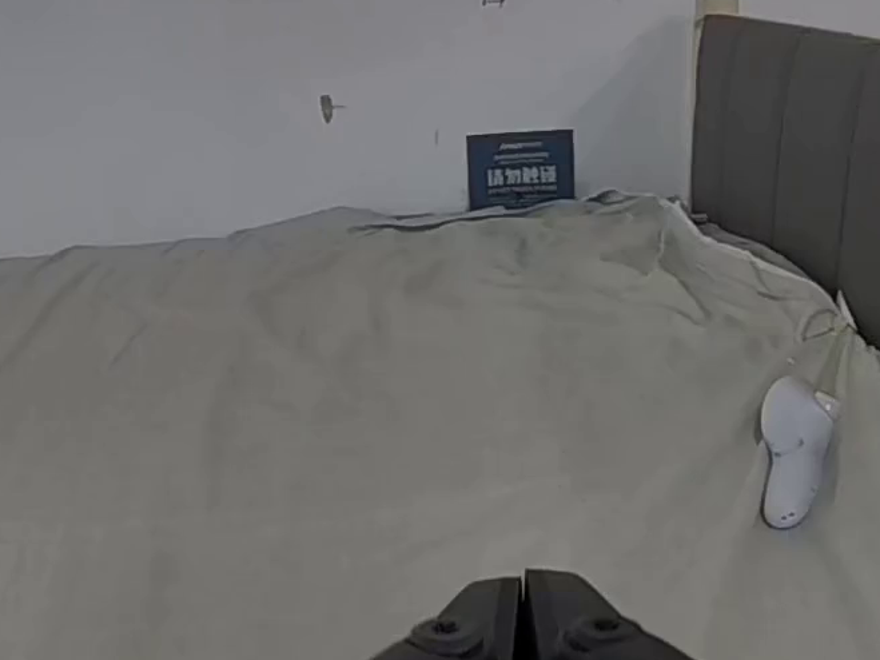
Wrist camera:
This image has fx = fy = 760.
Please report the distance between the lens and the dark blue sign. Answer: The camera is 126.6 cm from the dark blue sign.
